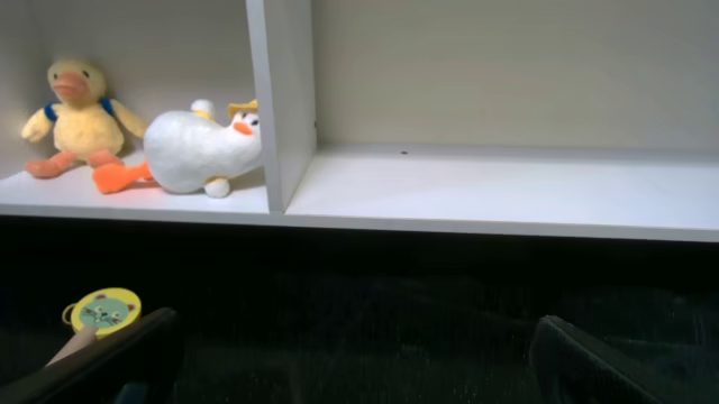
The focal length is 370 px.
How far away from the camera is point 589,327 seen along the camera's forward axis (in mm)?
322

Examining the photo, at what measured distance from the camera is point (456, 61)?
0.407 m

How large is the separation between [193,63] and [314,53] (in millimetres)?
135

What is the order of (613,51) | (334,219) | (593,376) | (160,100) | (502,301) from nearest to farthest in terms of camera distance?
(593,376), (334,219), (502,301), (613,51), (160,100)

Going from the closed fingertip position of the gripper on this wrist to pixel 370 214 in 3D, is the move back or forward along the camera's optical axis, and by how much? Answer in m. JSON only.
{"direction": "forward", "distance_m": 0.212}

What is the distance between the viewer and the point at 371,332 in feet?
1.047

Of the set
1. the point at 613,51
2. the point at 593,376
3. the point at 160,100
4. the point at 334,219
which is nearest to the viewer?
the point at 593,376

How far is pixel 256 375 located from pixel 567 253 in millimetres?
352

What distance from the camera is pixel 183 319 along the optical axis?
334mm

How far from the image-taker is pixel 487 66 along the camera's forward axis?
407mm

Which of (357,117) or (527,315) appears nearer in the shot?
(527,315)

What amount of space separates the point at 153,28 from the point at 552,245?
1.671 ft

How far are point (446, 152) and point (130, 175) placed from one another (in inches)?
13.20

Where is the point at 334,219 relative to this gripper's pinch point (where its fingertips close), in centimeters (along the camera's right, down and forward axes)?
(-2.0, -1.9, 21.3)

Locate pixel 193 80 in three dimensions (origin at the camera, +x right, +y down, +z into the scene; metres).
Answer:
(-0.187, -0.143, 0.418)

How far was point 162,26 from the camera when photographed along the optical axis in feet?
1.298

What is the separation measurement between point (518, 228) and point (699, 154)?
30.2 centimetres

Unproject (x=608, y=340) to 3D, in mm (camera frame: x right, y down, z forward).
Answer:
(212, 114, 308)

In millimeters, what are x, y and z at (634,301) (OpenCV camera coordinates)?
(265, 92, 350)

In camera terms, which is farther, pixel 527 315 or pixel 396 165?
pixel 396 165

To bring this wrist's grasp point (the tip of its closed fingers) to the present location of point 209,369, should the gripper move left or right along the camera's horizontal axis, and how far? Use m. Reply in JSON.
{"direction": "left", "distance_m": 0.116}

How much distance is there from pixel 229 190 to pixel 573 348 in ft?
1.039

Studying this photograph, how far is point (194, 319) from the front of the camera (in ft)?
1.096

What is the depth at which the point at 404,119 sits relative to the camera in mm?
442

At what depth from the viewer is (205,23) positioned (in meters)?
0.391

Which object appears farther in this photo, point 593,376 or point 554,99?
point 554,99

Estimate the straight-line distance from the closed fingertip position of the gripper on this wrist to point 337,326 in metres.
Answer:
0.240
